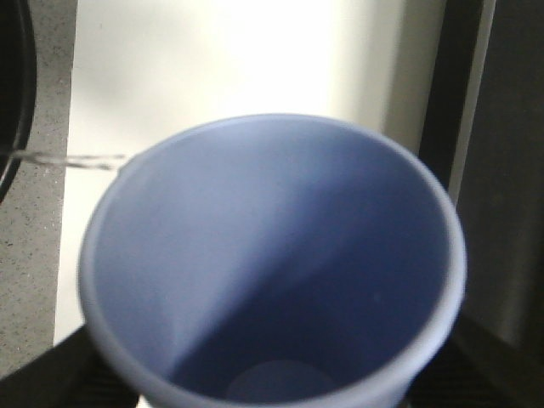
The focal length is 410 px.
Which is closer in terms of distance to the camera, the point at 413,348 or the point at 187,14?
the point at 413,348

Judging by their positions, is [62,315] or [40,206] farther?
[62,315]

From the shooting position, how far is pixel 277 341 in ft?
0.53

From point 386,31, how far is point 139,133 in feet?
0.72

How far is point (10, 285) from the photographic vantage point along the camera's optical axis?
0.35 m

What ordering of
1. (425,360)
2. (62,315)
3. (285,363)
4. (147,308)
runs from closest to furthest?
1. (425,360)
2. (147,308)
3. (285,363)
4. (62,315)

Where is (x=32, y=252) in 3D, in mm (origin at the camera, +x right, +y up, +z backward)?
(-212, -50, -368)

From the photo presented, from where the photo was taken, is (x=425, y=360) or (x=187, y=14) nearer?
(x=425, y=360)

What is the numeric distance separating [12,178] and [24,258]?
8.29 inches

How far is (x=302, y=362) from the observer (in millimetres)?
161

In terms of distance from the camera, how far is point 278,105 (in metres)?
0.33

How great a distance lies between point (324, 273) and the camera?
0.491 ft

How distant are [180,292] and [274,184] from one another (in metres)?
0.05

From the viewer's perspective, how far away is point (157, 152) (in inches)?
4.68

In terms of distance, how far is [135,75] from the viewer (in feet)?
1.20

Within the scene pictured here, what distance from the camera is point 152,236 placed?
118 millimetres

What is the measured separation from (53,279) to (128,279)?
348mm

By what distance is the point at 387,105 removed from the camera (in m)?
0.30

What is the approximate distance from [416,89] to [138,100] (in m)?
0.23

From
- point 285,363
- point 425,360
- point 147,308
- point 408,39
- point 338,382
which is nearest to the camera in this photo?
point 425,360

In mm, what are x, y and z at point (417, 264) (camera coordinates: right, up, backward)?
(35, -17, -103)

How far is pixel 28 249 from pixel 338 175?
328 millimetres

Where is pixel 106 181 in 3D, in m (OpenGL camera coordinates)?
(-0.155, 0.013, -0.384)
